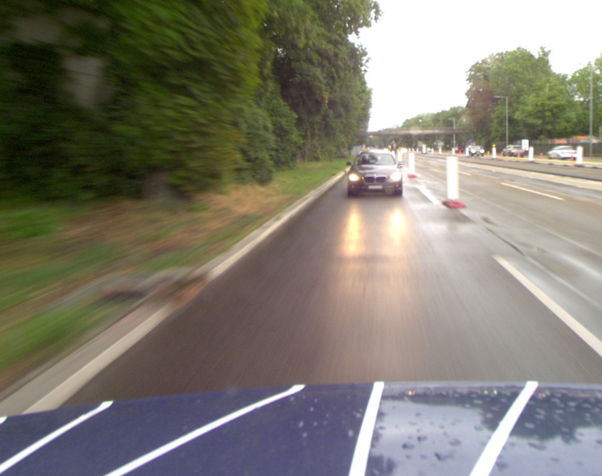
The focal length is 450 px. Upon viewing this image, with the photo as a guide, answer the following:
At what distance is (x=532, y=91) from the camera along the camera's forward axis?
6249cm

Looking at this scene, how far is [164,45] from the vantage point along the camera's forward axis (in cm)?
758

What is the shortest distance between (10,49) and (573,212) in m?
11.5

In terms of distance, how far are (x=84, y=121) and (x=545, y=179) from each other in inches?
533

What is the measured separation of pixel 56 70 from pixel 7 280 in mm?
5880

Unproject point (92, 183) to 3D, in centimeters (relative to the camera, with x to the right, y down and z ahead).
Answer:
(-391, -114, 963)

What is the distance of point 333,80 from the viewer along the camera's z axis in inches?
1162

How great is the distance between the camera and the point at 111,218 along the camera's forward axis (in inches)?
341

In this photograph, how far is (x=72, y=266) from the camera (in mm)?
6317

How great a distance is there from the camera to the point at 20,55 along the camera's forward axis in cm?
969

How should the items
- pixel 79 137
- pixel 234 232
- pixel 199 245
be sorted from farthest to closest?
pixel 79 137 > pixel 234 232 > pixel 199 245

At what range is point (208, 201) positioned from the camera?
11323 mm

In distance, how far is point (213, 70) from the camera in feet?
26.7

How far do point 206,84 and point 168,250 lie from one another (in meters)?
3.32

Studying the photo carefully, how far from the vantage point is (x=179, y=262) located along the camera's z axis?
6256 mm

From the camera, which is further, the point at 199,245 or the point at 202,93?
the point at 202,93

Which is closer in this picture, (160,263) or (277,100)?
(160,263)

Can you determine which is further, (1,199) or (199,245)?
(1,199)

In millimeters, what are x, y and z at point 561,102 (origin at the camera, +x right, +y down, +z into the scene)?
(39818, -20142, 61067)

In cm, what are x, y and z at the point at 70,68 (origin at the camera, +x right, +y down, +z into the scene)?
(-488, -374, 1038)

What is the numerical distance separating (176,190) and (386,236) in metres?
4.04

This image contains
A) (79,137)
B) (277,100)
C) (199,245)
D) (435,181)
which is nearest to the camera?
(199,245)

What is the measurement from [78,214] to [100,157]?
1.26 m
